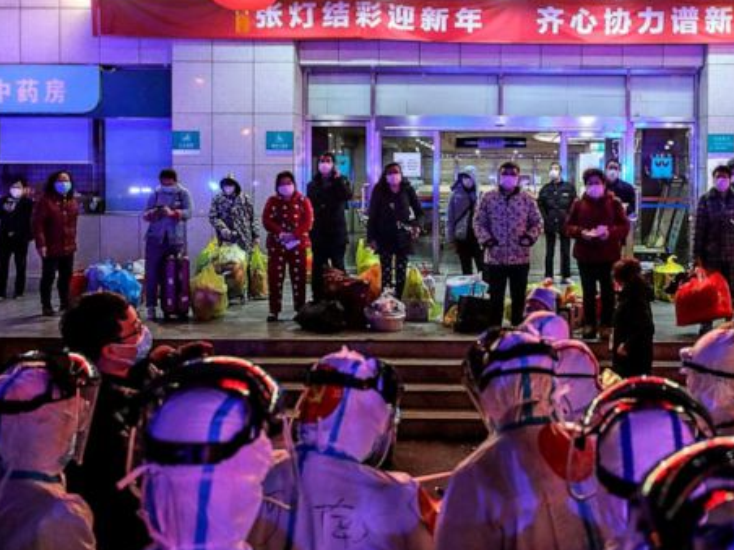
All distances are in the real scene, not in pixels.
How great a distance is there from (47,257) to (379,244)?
3973 millimetres

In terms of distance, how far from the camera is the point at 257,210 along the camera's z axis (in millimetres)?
14264

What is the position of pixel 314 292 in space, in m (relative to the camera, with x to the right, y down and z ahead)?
(-0.57, 0.19, 10.55)

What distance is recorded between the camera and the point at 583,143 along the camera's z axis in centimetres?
1410

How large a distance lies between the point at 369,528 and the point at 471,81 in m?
12.4

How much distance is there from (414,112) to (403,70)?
71cm

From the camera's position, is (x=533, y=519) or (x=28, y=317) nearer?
(x=533, y=519)

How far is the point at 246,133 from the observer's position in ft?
45.8

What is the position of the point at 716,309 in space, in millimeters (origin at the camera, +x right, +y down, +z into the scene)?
(3498, 348, 8467)

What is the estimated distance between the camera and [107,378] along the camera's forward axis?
155 inches

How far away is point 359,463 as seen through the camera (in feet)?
8.62

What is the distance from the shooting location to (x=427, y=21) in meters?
12.6

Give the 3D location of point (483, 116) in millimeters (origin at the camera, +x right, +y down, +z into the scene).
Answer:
(1912, -2613, 14179)

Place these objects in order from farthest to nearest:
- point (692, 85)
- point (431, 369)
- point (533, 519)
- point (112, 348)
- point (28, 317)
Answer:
1. point (692, 85)
2. point (28, 317)
3. point (431, 369)
4. point (112, 348)
5. point (533, 519)

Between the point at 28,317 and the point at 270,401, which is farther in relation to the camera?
the point at 28,317

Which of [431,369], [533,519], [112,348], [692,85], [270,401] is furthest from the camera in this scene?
[692,85]

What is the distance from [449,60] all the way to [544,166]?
2.35 meters

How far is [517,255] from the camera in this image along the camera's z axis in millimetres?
9367

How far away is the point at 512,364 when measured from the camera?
2.69 meters

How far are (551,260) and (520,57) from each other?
3.46m

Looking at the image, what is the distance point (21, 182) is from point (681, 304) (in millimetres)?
9233

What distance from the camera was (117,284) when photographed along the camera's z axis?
8.57m

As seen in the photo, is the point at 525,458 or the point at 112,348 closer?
the point at 525,458
